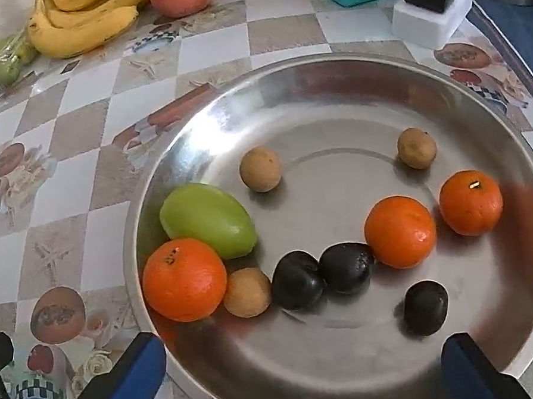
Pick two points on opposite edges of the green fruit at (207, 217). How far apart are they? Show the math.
Real size ≈ 5.4 cm
Endpoints: (164, 201), (256, 237)
Size in the image = √((256 - 164)² + (237 - 201)²) = 99 px
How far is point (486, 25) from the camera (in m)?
0.287
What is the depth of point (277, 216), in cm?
21.5
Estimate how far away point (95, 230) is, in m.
0.227
